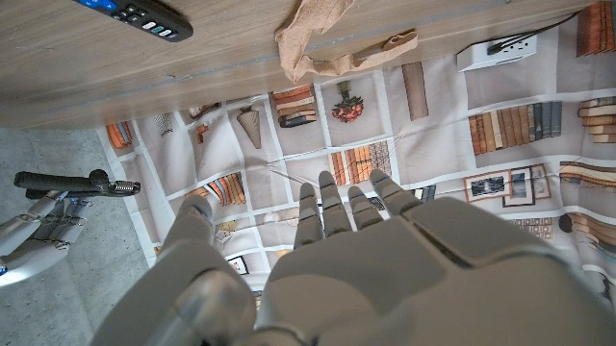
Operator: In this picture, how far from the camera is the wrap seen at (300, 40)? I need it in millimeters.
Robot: 339 millimeters
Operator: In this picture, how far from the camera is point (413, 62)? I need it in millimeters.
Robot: 612 millimeters
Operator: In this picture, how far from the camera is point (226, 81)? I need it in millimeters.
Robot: 520 millimeters
